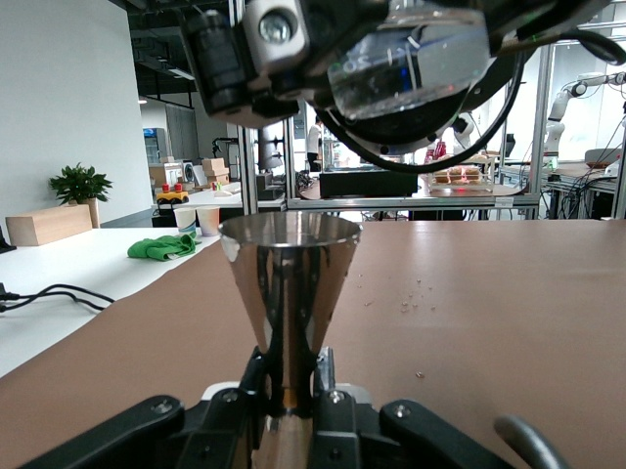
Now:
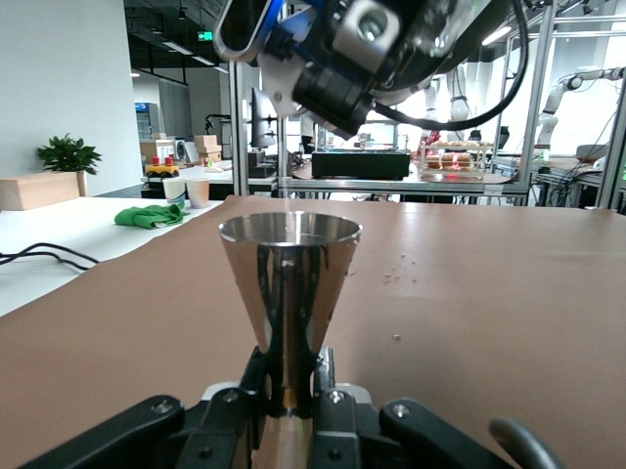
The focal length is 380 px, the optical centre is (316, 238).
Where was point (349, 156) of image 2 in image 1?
[357, 175]
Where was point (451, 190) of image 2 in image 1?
[461, 204]
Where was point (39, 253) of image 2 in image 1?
[56, 293]
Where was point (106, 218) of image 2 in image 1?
[119, 251]
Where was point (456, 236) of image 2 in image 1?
[471, 257]
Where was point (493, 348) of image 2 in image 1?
[520, 383]
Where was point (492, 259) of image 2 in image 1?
[510, 281]
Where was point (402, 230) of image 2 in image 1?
[415, 252]
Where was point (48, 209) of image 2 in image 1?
[62, 243]
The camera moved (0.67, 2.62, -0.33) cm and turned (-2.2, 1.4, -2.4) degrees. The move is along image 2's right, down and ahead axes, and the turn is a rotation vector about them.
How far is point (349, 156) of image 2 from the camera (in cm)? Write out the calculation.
Match in image 1: (357, 175)
Lens distortion: small
Corrected for the turn = (357, 175) rotated by (2.2, -1.4, 2.4) degrees = (351, 162)
Shift in y = 162 - 156 = 6 px, too small to triangulate
Estimated depth: about 184.0 cm
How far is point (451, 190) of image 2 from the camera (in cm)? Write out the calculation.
Match in image 1: (461, 204)
Lens distortion: small
Corrected for the turn = (461, 204) rotated by (2.2, -1.4, 2.4) degrees = (453, 196)
Shift in y = 196 - 190 = 6 px, too small to triangulate
Estimated depth: about 178.3 cm
